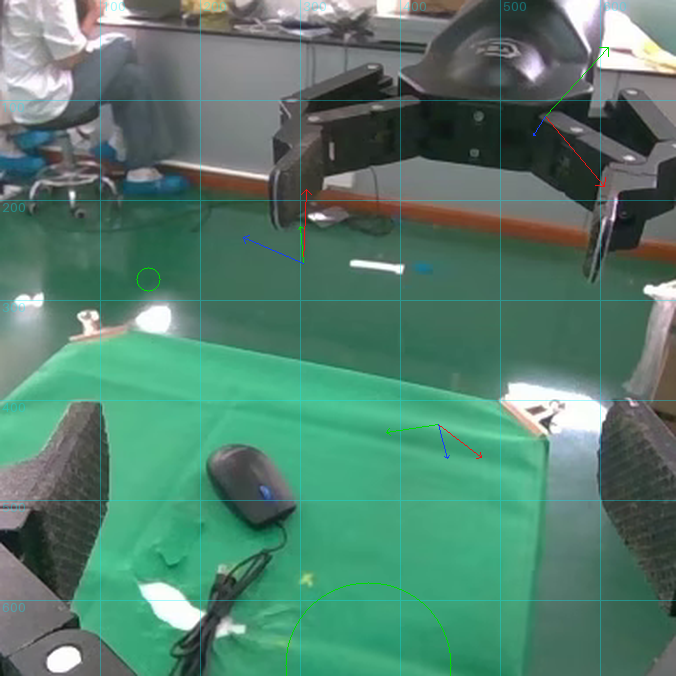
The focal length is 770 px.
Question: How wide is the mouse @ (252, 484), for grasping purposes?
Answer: about 63 mm

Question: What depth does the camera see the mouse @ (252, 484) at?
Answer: about 723 mm

